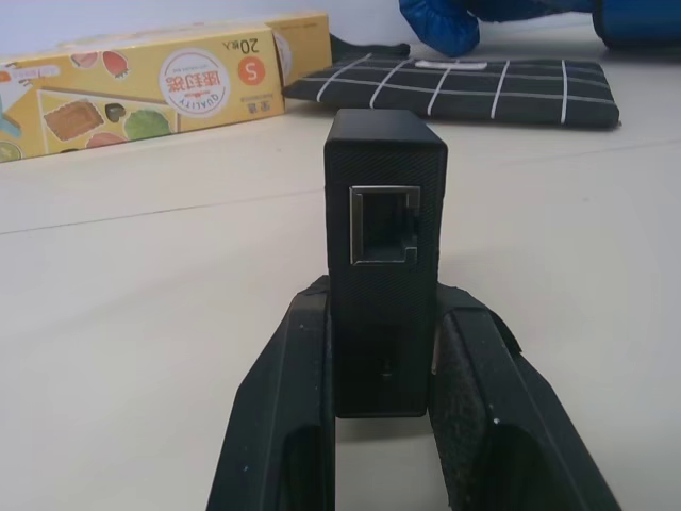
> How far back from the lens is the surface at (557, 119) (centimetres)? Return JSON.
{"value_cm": 24.4}
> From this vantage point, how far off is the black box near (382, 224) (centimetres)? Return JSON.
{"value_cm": 7.6}
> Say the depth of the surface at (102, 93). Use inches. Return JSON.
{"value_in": 10.9}
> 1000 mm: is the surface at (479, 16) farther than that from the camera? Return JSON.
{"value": false}
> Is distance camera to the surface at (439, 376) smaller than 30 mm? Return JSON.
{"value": false}
